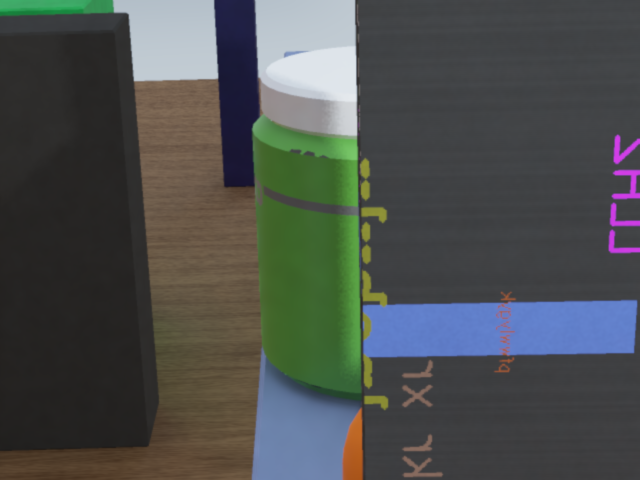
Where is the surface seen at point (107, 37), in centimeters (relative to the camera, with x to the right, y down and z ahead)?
(-32.6, -31.1, 191.9)

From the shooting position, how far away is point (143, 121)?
14.051 feet

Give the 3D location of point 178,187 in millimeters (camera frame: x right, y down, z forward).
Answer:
(-404, -150, 3567)

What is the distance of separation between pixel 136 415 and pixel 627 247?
1994 millimetres

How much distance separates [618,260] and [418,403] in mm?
42

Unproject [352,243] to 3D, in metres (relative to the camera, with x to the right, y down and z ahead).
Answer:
(0.011, 0.001, 0.405)

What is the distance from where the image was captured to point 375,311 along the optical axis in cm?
21.1

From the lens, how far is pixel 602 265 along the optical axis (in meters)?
0.207

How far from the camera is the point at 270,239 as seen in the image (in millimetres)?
427

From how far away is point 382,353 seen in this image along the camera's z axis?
213 mm

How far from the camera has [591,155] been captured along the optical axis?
0.201 meters

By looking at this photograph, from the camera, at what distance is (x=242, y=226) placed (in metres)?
3.238

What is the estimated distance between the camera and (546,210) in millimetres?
204

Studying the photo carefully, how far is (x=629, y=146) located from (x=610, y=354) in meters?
0.037

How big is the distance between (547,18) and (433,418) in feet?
0.234

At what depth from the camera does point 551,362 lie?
213 mm

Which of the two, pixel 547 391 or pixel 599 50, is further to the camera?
pixel 547 391

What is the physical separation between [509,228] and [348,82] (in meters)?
0.211
